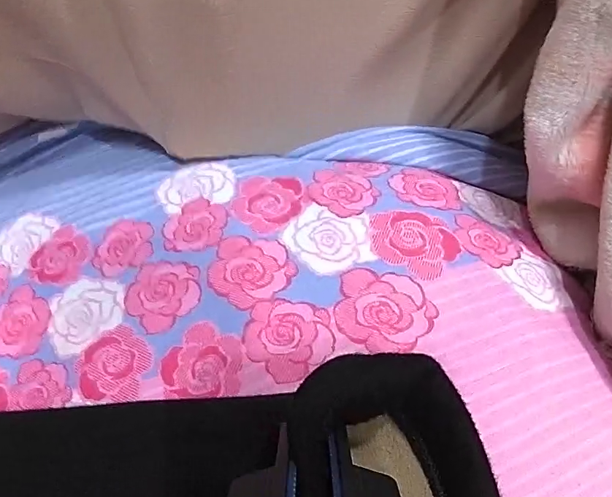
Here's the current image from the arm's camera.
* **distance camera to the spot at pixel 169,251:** 181 millimetres
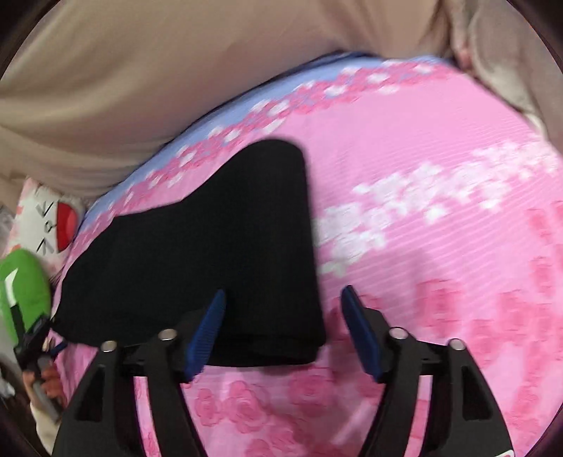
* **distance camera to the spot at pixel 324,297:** 136 millimetres
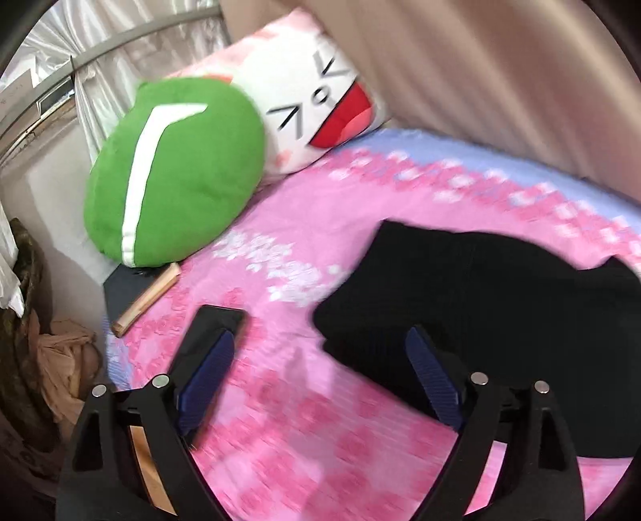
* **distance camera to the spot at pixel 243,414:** 171 millimetres
